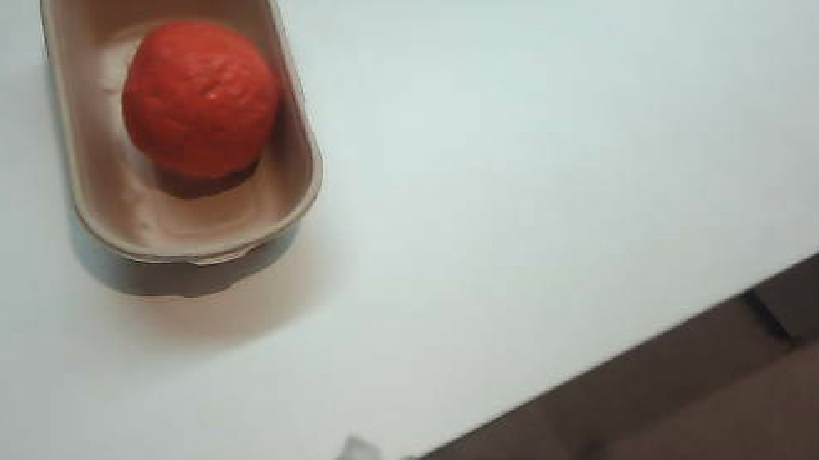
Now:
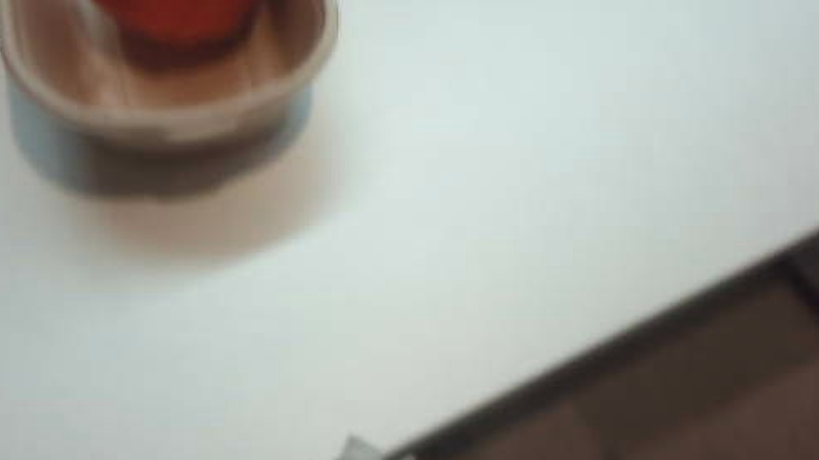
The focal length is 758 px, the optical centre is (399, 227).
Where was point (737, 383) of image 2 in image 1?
[693, 393]
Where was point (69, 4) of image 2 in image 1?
[114, 139]
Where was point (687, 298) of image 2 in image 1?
[583, 372]
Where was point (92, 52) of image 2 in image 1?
[131, 175]
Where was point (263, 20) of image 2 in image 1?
[267, 156]
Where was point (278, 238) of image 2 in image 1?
[275, 327]
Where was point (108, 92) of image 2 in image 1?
[143, 211]
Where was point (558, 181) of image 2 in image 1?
[490, 279]
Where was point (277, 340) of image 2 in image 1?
[273, 408]
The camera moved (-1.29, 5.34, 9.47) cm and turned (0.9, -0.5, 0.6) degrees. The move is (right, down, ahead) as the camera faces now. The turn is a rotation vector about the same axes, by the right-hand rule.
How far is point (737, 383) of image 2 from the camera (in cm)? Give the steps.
Match in image 1: (693, 393)
Lens distortion: small
Corrected for the turn = (693, 393) rotated by (-0.9, 0.5, -0.6) degrees = (703, 403)
Shift in x = 703 - 737 = -34 px
Pixels from centre = 703 - 399 = 304 px
Depth = (focal length × move right - pixels from centre × move ahead) / shift = (758 × (-1.29) - 304 × 9.47) / (-34) = (-977.82 - 2878.88) / (-34) = -3856.7 / (-34) = 113.4 cm
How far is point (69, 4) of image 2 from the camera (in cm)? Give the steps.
Match in image 1: (114, 139)
Lens distortion: small
Corrected for the turn = (114, 139) rotated by (-0.9, 0.5, -0.6) degrees = (121, 154)
Shift in y = 154 - 4 = 150 px
Pixels from centre = 154 - 227 = -73 px
Depth = (focal length × move down - pixels from centre × move ahead) / shift = (758 × 5.34 - (-73) × 9.47) / 150 = (4047.72 - (-691.31)) / 150 = 4739.03 / 150 = 31.6 cm
